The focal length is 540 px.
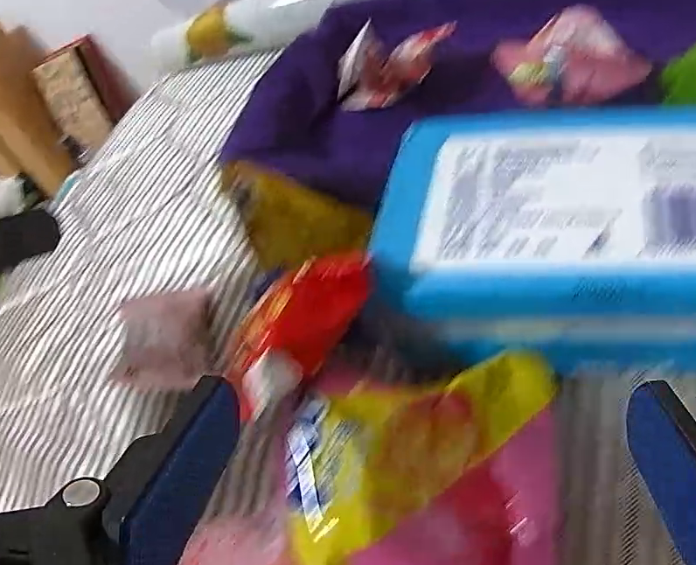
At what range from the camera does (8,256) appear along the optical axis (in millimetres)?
169

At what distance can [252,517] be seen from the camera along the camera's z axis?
7.71 inches

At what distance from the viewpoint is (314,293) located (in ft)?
0.545

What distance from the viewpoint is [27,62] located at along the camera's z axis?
78.0cm

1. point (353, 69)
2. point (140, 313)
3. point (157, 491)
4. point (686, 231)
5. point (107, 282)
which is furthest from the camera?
point (107, 282)

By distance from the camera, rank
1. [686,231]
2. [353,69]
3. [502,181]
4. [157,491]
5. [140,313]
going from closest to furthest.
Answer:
[157,491]
[686,231]
[502,181]
[140,313]
[353,69]

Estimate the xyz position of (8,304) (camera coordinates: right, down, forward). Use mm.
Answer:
(-283, 24, 381)

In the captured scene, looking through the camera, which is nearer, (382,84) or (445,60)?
(382,84)

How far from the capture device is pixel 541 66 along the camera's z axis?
244 millimetres

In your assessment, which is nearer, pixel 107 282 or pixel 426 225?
pixel 426 225

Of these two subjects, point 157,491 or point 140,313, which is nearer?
point 157,491

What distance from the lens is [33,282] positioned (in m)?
0.382

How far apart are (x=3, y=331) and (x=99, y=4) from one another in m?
0.561

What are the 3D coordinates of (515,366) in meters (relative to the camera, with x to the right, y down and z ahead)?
(0.057, 0.030, 0.179)

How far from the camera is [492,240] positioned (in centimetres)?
17.1

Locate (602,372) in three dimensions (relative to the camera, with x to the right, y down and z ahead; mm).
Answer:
(92, 35, 181)

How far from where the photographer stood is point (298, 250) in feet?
0.811

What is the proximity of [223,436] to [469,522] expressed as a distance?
8.3 centimetres

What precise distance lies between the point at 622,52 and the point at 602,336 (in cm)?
15.4

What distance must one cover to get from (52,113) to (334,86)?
73.6cm

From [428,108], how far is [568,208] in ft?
0.575

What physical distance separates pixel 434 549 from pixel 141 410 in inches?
7.17

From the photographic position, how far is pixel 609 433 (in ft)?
0.562
